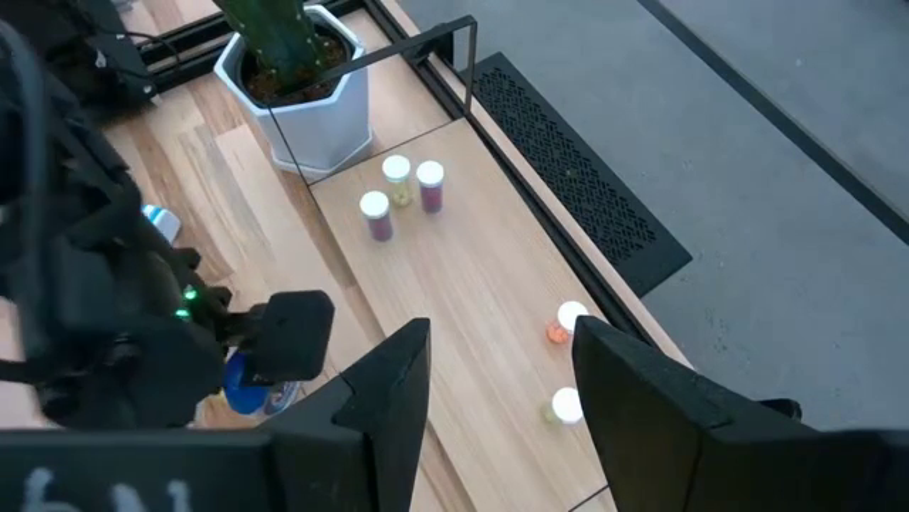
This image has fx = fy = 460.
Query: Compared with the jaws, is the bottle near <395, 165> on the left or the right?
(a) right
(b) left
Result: (b) left
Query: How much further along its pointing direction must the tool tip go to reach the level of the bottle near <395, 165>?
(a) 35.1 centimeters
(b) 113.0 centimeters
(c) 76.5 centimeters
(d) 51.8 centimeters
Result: (a) 35.1 centimeters
